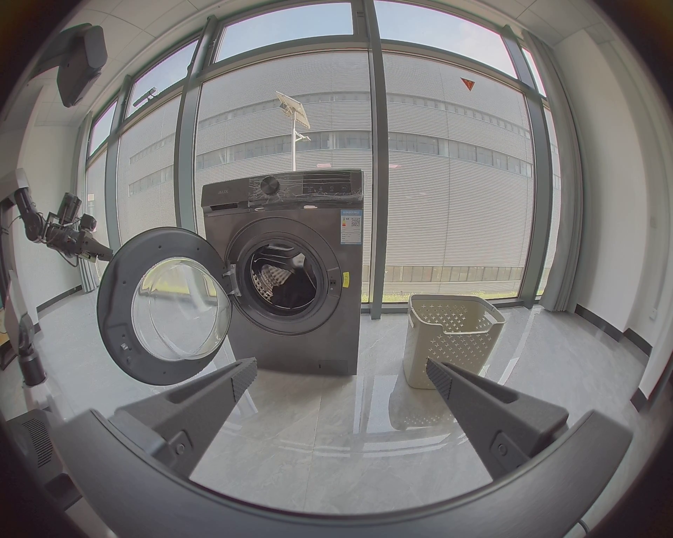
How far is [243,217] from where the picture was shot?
56.2cm

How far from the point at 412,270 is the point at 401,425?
94.8 cm

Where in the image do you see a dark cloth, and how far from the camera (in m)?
(287, 293), 0.692 m

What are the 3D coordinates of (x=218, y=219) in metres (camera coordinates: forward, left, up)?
(0.569, 0.426, 0.174)

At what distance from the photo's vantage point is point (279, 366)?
2.443 ft

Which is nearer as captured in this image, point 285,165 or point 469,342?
point 469,342

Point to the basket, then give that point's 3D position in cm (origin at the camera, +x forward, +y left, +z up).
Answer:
(449, 345), at (56.3, -40.1, -27.6)

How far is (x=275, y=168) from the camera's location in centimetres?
110.1

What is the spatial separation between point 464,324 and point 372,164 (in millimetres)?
1070

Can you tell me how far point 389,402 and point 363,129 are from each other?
149.8 centimetres

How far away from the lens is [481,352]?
55.3 centimetres

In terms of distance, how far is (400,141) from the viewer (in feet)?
3.10

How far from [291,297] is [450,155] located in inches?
50.71

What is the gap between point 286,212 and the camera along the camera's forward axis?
550mm

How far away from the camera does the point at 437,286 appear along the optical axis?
4.136 ft

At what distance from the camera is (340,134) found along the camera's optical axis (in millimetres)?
1020

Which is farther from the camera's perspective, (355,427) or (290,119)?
(290,119)

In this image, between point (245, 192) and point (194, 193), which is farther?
point (194, 193)

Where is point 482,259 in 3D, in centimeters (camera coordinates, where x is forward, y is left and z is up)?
(118.0, -112.0, 6.7)
